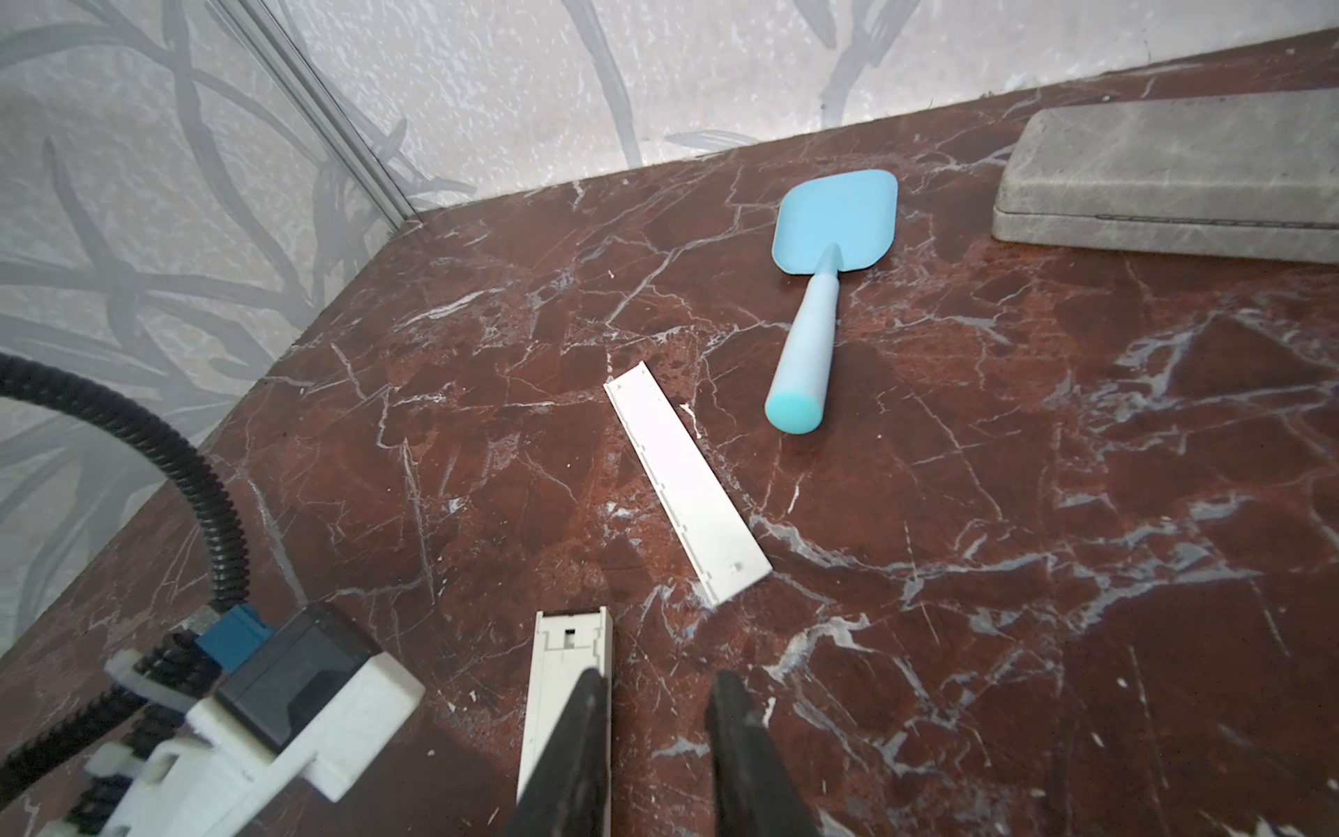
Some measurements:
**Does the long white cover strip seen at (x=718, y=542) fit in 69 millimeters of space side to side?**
yes

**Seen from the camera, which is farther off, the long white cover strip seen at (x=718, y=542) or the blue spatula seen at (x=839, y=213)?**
blue spatula

